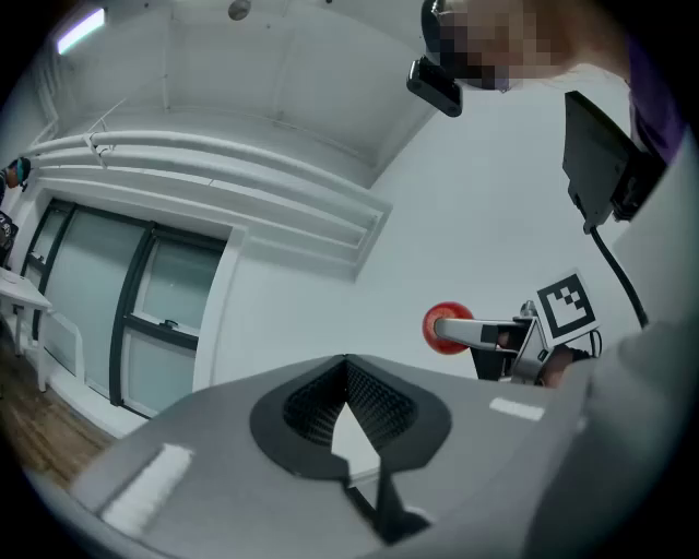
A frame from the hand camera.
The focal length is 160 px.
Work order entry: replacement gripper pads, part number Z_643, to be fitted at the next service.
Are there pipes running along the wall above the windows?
Yes, there are.
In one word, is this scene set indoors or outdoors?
Indoors
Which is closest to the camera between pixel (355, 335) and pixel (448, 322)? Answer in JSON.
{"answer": "pixel (448, 322)"}
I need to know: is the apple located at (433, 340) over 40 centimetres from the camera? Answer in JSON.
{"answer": false}
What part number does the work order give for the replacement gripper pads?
The part number given is Z_643.
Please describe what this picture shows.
The picture shows a fisheye view of a white-walled room with windows and overhead pipes, in which a person with a blurred face holds a gripper device near a round red object, while a grey and black gripper fills the foreground.
